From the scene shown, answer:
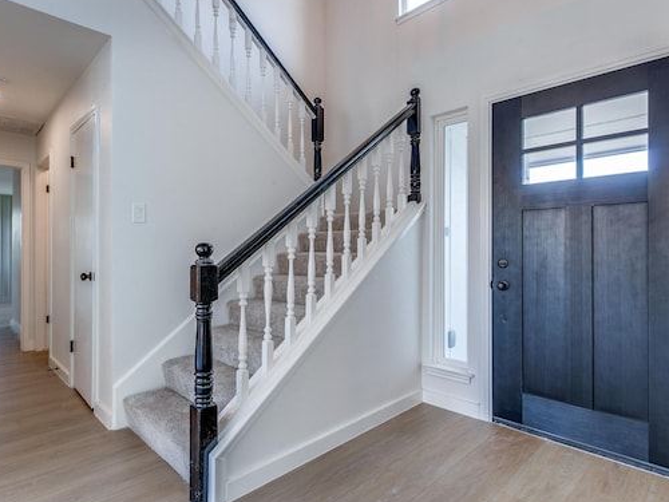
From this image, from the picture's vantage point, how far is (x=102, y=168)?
248 centimetres

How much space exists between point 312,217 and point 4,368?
3.43 meters

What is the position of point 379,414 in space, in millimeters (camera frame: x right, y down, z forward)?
(277, 1042, 2625)

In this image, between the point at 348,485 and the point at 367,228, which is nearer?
the point at 348,485

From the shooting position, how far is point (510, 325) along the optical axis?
8.72 ft

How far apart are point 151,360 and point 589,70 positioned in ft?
10.2

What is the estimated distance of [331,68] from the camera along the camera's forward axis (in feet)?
13.5

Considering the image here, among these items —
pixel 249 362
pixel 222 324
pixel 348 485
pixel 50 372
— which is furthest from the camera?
pixel 50 372

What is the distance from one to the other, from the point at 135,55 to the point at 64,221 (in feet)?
5.38

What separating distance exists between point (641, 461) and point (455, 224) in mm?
1666

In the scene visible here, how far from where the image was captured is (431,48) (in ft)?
10.4

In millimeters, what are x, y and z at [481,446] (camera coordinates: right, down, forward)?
(821, 1107, 2376)

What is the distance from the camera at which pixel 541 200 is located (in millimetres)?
2520

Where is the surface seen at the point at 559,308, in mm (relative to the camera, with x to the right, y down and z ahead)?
(1312, 336, 2481)

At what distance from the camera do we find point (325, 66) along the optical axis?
4.19m

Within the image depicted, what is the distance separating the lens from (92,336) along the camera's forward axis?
2641mm

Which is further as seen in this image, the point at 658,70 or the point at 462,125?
the point at 462,125

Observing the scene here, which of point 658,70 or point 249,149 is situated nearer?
point 658,70

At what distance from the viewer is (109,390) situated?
2.43 m

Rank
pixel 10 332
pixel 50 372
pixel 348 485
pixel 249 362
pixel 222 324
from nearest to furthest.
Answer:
pixel 348 485
pixel 249 362
pixel 222 324
pixel 50 372
pixel 10 332

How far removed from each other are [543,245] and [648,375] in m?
0.82

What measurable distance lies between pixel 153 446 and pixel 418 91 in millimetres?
2912

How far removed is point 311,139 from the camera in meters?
3.97
